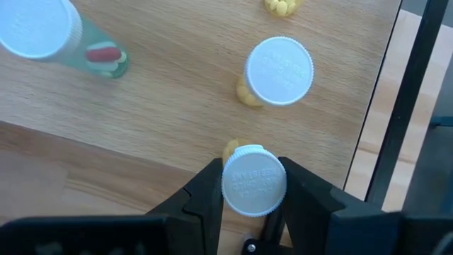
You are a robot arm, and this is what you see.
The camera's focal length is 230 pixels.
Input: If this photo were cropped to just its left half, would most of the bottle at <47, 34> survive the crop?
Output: yes
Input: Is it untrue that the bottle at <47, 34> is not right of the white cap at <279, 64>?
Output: no
